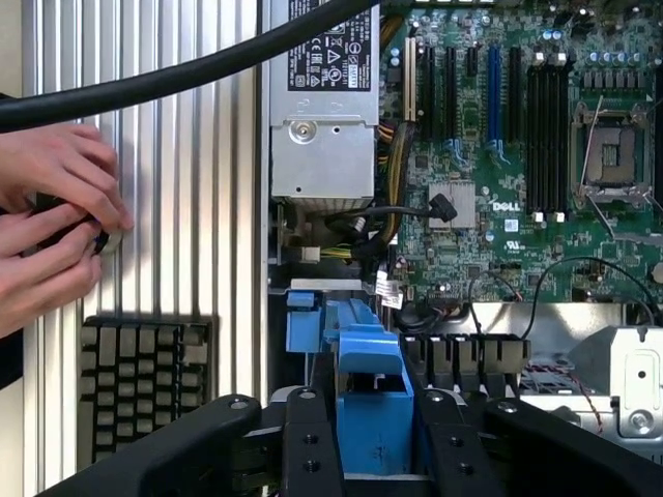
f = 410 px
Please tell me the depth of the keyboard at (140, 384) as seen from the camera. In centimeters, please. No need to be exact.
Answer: 39
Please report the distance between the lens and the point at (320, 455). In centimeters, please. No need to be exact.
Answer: 8
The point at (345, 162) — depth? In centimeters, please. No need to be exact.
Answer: 25
